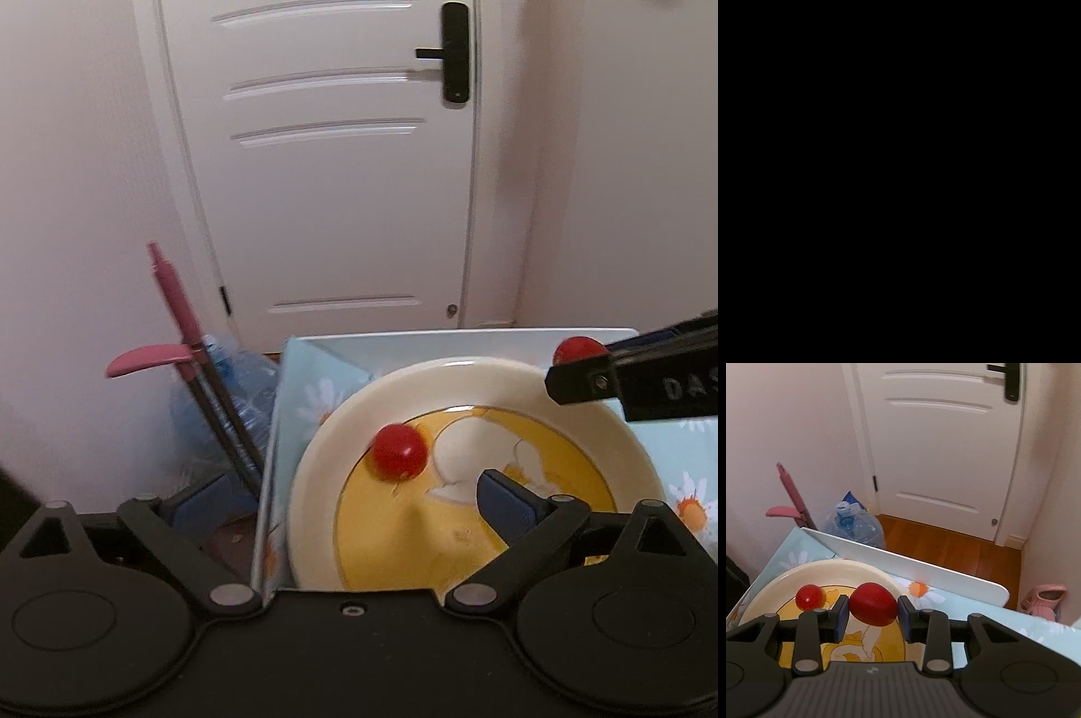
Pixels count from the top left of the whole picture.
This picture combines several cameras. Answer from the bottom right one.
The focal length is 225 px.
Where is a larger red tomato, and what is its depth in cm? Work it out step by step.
Position in the image: (873, 604)
Edges: (853, 591), (895, 620)
Apparent size = √((895 - 853)² + (620 - 591)²) = 51 px
True size ≈ 3.2 cm
Depth = focal length × true size / apparent size = 225 × 3.2 / 51 = 14.1 cm
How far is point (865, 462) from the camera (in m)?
1.228
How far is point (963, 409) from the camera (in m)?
0.767
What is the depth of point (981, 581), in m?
0.206
